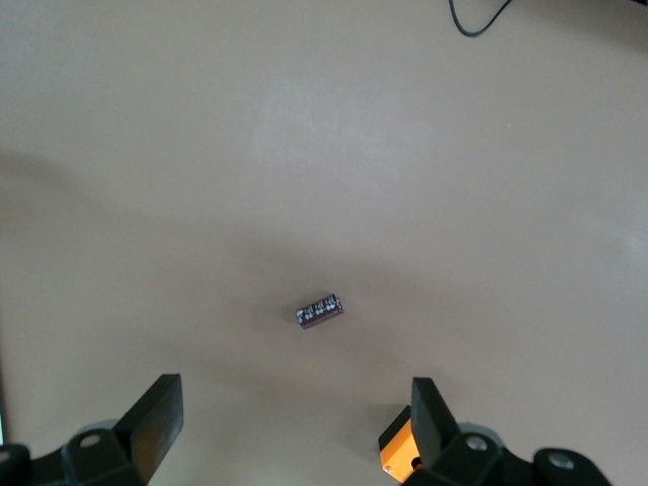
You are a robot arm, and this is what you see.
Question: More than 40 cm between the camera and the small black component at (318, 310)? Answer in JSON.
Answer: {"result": true}

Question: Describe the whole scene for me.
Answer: A small dark cylindrical part with pale markings lies on a plain, light greyish surface. Two black gripper fingers reach in from the bottom corners, with an orange piece showing by the right one. A bit of dark cable loops in at the top edge.

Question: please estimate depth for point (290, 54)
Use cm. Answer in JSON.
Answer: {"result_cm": 52.4}

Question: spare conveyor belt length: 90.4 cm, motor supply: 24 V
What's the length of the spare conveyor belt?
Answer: The spare conveyor belt is 90.4 cm long.

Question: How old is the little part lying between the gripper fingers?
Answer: Can't tell its age from a photo.

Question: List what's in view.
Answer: A small dark cylindrical part, two black gripper fingers, an orange piece, a dark cable and a pale surface.

